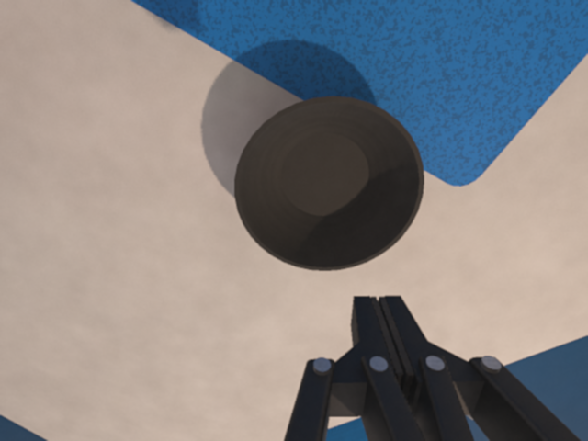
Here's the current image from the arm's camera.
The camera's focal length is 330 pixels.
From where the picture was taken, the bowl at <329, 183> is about 0.23 meters away.
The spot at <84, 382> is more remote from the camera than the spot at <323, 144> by 0.13 meters.
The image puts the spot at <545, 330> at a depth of 0.30 meters.
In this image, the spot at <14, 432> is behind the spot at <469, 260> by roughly 1.48 meters.
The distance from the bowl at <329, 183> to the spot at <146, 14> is 0.15 meters.
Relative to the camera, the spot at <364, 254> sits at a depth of 0.23 meters.
